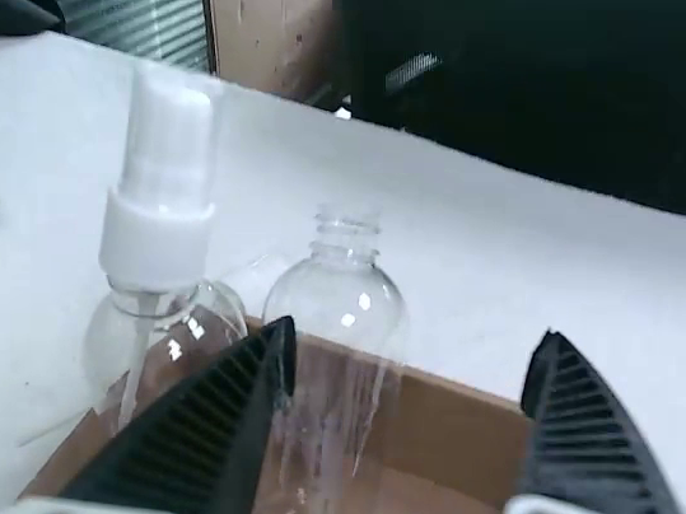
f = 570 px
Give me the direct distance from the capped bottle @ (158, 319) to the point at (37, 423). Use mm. Approx. 135 millimetres
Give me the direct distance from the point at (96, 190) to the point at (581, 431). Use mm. Approx. 318 millimetres
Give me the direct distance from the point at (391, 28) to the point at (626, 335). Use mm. Approx. 310 millimetres
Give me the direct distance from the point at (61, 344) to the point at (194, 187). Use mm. Approx. 176 millimetres
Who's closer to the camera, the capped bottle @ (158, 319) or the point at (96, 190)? The capped bottle @ (158, 319)
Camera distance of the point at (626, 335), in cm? Approx. 28.2 centimetres
